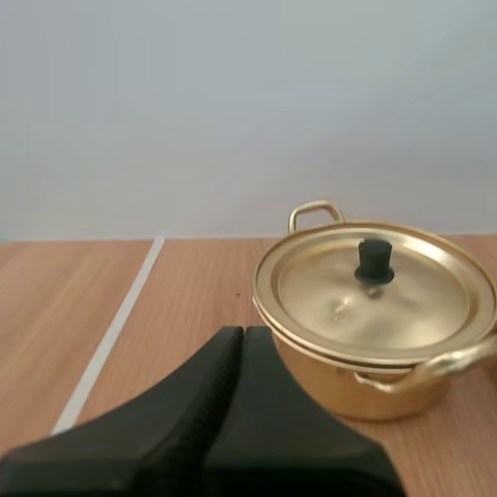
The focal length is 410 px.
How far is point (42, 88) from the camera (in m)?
0.416
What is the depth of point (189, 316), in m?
0.377
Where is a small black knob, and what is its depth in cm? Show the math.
Pixel: (373, 260)
Opposite edges: (374, 237), (374, 284)
Size in pixels = 284 - 237 = 47 px
Physical size ~ 3.2 cm
Distance from the camera = focal length * physical size / size in pixels = 410 * 3.2 / 47 = 27.9 cm
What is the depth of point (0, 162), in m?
0.454
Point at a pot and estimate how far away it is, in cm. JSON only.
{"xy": [362, 389], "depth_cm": 24.6}
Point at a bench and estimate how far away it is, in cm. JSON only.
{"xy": [18, 307], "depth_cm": 38.8}
